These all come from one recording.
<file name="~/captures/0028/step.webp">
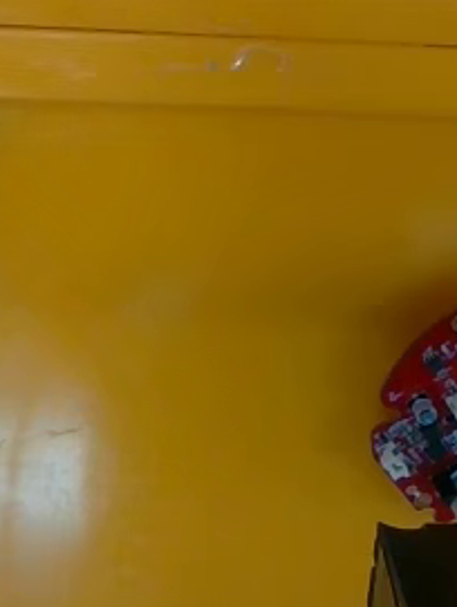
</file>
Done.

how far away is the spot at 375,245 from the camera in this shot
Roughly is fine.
11 inches
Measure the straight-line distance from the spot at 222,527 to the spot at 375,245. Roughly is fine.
4 inches
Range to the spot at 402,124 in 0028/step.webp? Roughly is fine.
10 inches
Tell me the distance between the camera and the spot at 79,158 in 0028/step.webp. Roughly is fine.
10 inches
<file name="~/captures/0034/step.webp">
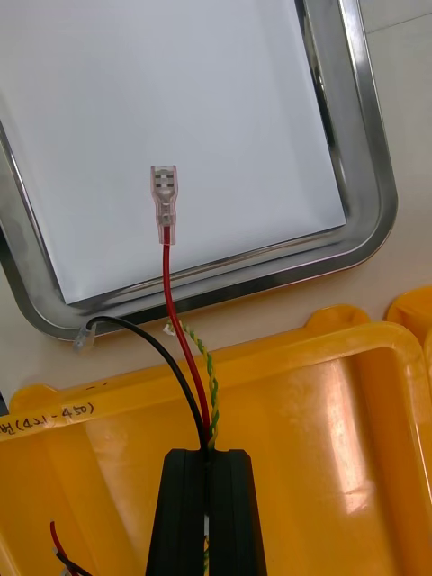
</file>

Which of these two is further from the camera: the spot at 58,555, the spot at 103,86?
The spot at 58,555
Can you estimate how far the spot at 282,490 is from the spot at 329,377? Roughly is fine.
4 inches
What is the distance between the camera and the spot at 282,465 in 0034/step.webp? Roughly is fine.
11 inches
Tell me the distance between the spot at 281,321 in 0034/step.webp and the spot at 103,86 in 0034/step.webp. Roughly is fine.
8 inches
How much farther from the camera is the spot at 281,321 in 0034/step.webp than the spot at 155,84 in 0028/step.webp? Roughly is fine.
3 inches
